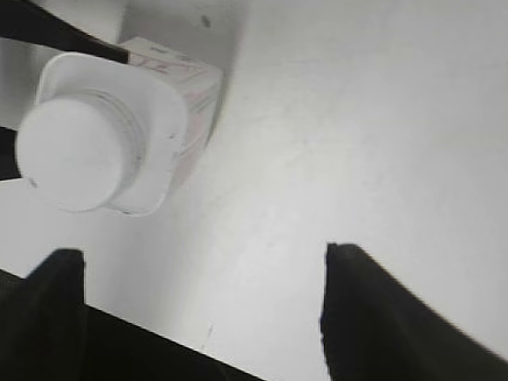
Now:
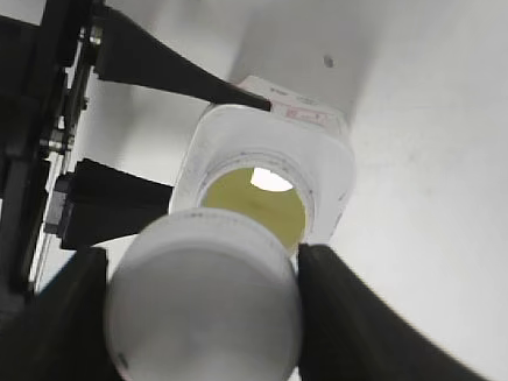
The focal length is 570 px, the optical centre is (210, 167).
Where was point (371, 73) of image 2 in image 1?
[244, 31]
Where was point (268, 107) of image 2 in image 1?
[125, 59]
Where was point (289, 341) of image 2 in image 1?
moved
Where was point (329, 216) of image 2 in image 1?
[161, 153]
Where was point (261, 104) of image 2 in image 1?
[117, 55]
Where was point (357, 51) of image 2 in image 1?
[230, 11]
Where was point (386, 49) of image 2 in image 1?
[255, 8]
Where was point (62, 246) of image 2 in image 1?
out of view
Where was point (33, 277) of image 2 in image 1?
out of view
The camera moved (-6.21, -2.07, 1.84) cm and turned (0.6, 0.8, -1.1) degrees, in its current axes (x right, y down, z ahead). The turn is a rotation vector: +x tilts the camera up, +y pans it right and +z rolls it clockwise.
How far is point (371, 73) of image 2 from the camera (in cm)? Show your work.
In image 1: (244, 31)
Lens distortion: small
With the camera's turn undone = (244, 31) rotated by (-0.6, -0.8, 1.1) degrees = (238, 38)
Disparity in x = 238 - 371 = -133 px
Pixels from centre = 238 - 210 = 28 px
Depth = (focal length · move right - pixels from centre · move ahead) / disparity = (570 · (-6.21) - 28 · 1.84) / (-133) = (-3539.7 - 51.52) / (-133) = -3591.22 / (-133) = 27.0 cm
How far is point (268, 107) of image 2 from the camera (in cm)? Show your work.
In image 1: (125, 59)
Lens distortion: small
With the camera's turn undone = (125, 59) rotated by (-0.6, -0.8, 1.1) degrees = (119, 63)
Disparity in x = 119 - 268 = -149 px
Pixels from centre = 119 - 210 = -91 px
Depth = (focal length · move right - pixels from centre · move ahead) / disparity = (570 · (-6.21) - (-91) · 1.84) / (-149) = (-3539.7 - (-167.44)) / (-149) = -3372.26 / (-149) = 22.6 cm
